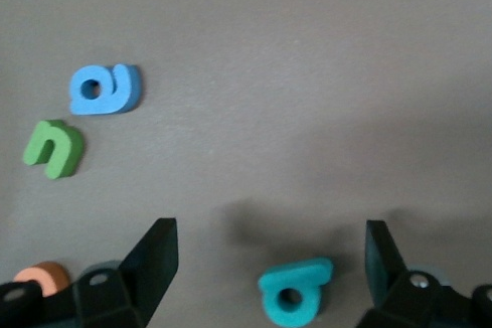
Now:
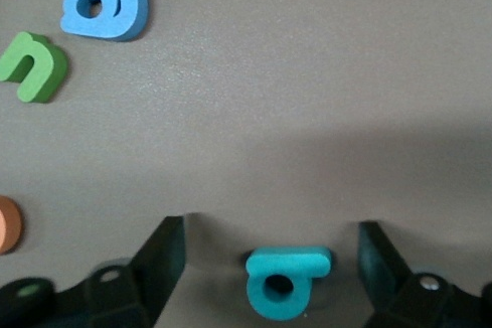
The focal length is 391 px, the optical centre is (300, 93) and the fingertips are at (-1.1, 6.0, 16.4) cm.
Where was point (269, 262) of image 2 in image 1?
[277, 278]
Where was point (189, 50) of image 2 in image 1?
[180, 109]
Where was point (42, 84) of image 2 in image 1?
[65, 161]
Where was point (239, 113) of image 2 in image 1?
[232, 155]
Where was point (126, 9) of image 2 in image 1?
[121, 86]
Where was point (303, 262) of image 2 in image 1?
[306, 273]
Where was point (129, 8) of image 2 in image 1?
[123, 85]
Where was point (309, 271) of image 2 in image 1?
[313, 280]
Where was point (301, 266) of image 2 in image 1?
[305, 277]
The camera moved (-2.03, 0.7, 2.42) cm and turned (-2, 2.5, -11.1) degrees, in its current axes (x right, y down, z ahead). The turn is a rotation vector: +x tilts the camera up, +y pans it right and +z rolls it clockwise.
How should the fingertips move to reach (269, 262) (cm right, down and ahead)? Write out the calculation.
Match in image 1: (277, 278)
Lens distortion: small
Without the rotation = (277, 278) rotated by (2, -2.5, 11.1) degrees = (227, 253)
Shift in x = 227 - 269 = -42 px
Pixels from centre = 227 - 300 = -73 px
Depth = (focal length × move right - pixels from centre × move ahead) / shift = (391 × (-2.03) - (-73) × 2.42) / (-42) = (-793.73 - (-176.66)) / (-42) = -617.07 / (-42) = 14.7 cm
Right of the camera = (x - centre x) × depth / focal length = (269 - 300) × 14.7 / 391 = -1.2 cm
Down from the camera = (y - centre y) × depth / focal length = (262 - 93) × 14.7 / 391 = 6.4 cm
Offset = (right, down, depth) - fingertips = (-1.2, 6.4, 14.7) - (-1.1, 6.0, 16.4) = (-0.1, 0.4, -1.7) cm
Between the fingers? yes
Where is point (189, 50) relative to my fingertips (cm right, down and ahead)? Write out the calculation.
Match in image 1: (180, 109)
Lens distortion: small
Without the rotation = (180, 109) rotated by (2, -2.5, 11.1) degrees = (162, 70)
Shift in x = 162 - 189 = -27 px
Pixels from centre = 162 - 300 = -138 px
Depth = (focal length × move right - pixels from centre × move ahead) / shift = (391 × (-2.03) - (-138) × 2.42) / (-27) = (-793.73 - (-333.96)) / (-27) = -459.77 / (-27) = 17.0 cm
Right of the camera = (x - centre x) × depth / focal length = (189 - 300) × 17.0 / 391 = -4.8 cm
Down from the camera = (y - centre y) × depth / focal length = (50 - 93) × 17.0 / 391 = -1.9 cm
Offset = (right, down, depth) - fingertips = (-4.8, -1.9, 17.0) - (-1.1, 6.0, 16.4) = (-3.7, -7.9, 0.6) cm
Between the fingers? no
